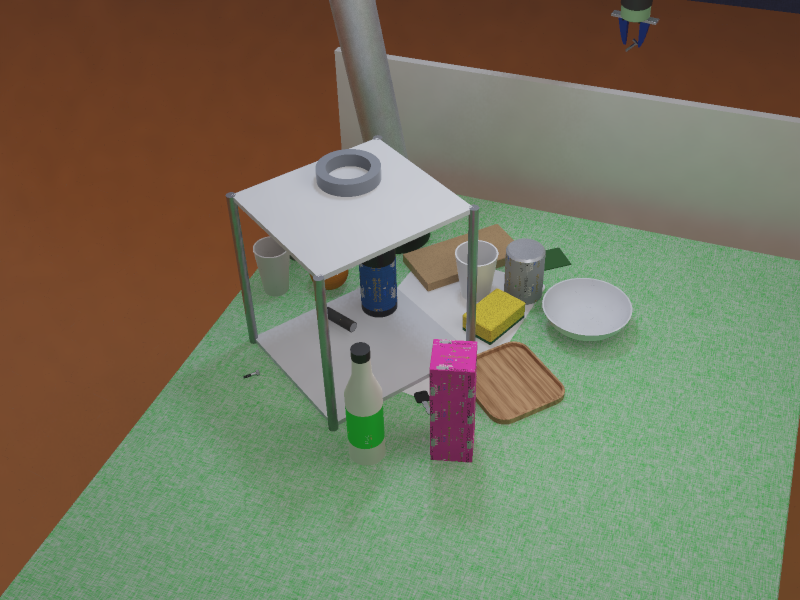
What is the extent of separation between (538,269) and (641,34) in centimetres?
56.5

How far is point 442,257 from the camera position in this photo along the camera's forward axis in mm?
2032

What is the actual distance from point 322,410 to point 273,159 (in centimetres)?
191.9

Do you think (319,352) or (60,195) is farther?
(60,195)

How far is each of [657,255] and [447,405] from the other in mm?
707

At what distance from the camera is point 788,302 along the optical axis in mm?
1931

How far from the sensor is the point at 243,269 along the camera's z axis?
1768mm

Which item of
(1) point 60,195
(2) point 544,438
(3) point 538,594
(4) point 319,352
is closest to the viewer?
(3) point 538,594

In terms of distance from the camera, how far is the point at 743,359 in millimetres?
1815

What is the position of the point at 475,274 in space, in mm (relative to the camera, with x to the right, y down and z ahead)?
(127, -43, 1710)

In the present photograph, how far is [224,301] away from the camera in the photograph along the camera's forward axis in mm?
2924

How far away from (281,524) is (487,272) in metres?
0.628

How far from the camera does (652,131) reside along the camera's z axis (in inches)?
80.70

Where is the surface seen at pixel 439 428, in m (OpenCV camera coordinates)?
(0.062, 0.203, 1.603)

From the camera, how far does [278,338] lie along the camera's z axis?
1.876 m

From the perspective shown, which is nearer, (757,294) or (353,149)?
(353,149)

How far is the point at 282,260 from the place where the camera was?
192.7cm
